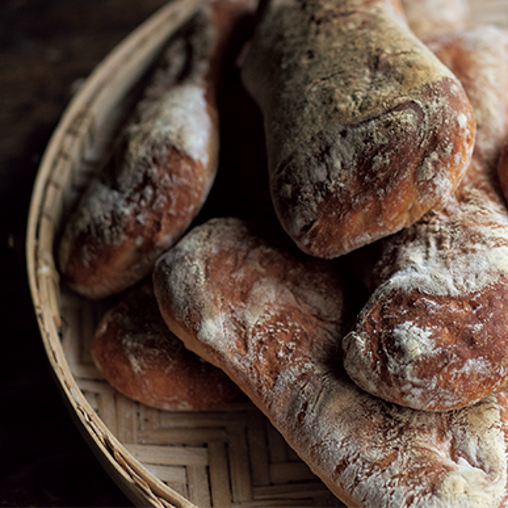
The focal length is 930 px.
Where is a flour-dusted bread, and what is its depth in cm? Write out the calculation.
Pixel: (458, 265)
Edges: (429, 410), (503, 32)
Apparent size = sqrt((503 - 429)**2 + (410 - 32)**2) = 385 px
Actual size ~ 15.0 cm
Distance = focal length * actual size / apparent size = 930 * 15.0 / 385 = 36.2 cm
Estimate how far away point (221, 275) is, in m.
0.396
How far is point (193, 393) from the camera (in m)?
0.414
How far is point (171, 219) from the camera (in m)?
0.425
